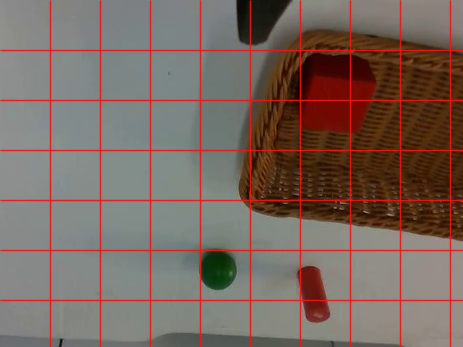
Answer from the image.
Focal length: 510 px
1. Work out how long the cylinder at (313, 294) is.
6.8 centimeters end to end.
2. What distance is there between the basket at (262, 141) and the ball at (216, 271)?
21.5 centimeters
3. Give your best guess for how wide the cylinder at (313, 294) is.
2.8 centimeters wide.
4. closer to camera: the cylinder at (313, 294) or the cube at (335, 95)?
The cube.
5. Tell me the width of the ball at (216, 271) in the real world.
4.3 centimeters wide.
